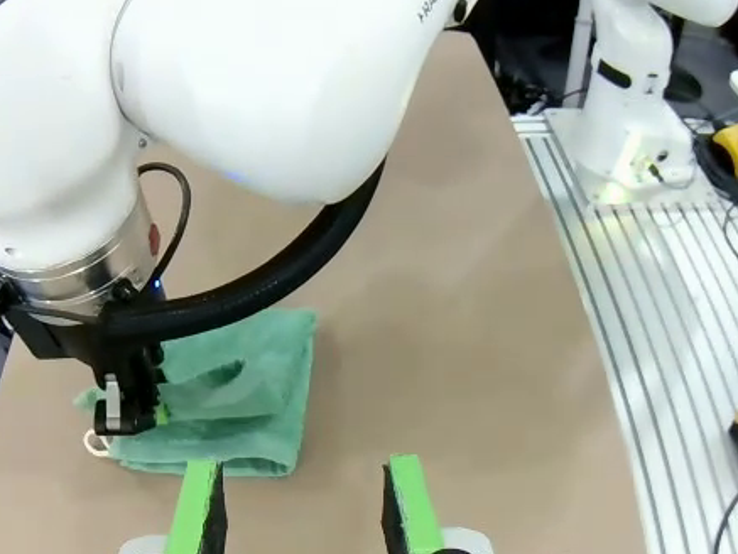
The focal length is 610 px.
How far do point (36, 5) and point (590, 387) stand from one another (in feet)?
1.647

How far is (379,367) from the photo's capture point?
0.541 m

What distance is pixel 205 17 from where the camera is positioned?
8.05 inches

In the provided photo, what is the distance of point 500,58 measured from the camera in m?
2.451

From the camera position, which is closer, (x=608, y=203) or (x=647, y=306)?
(x=647, y=306)

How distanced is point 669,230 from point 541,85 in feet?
5.460

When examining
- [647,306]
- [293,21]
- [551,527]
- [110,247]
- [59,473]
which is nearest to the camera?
[293,21]

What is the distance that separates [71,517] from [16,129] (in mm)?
385

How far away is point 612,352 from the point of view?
701 mm

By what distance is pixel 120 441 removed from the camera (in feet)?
1.604

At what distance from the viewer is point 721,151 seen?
2.949 feet

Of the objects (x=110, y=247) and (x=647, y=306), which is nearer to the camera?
(x=110, y=247)

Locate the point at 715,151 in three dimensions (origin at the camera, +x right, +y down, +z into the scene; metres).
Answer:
(0.581, -0.219, 0.903)

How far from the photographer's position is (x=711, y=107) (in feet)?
7.690

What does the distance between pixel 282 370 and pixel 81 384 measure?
20.5cm

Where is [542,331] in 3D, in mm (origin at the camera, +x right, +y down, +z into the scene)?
(164, 49, 561)

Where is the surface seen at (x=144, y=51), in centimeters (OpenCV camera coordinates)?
(-8.2, -8.7, 21.0)

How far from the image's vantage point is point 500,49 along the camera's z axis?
8.218 ft

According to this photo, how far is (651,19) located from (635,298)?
378mm

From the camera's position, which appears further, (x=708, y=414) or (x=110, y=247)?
(x=708, y=414)

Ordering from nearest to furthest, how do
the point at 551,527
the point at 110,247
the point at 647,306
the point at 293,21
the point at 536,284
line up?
the point at 293,21 < the point at 110,247 < the point at 551,527 < the point at 536,284 < the point at 647,306

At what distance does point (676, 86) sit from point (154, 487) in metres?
2.706

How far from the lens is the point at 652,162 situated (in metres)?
0.850
